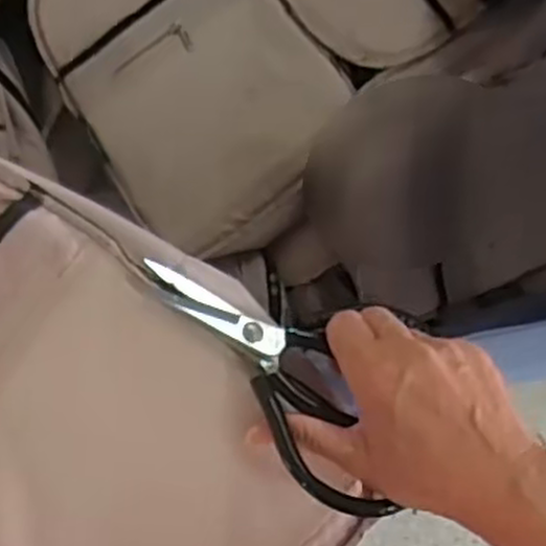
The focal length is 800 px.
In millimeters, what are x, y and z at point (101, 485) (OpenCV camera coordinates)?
(-97, 121, 439)

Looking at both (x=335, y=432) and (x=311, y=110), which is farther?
(x=311, y=110)

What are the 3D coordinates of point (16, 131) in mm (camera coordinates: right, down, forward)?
(-298, -160, 942)

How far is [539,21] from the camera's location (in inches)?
39.02

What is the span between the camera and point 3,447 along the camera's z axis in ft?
1.408

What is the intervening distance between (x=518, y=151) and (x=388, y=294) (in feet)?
0.732

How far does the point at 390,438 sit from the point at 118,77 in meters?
0.678

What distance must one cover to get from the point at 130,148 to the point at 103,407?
585 millimetres

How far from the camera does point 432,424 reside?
39.3 centimetres

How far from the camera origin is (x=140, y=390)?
44.0 centimetres

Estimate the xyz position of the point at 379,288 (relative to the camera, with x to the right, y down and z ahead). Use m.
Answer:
(0.115, 0.023, 0.945)

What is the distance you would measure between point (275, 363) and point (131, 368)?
8.0 centimetres

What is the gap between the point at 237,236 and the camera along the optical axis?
3.275ft

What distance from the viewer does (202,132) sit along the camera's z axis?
0.988m

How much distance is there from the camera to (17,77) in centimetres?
97.9

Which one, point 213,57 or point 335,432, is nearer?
point 335,432

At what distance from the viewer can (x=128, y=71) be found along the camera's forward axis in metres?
0.962

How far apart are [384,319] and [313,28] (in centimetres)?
61.6

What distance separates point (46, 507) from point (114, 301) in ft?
0.408

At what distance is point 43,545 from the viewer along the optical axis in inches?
16.91
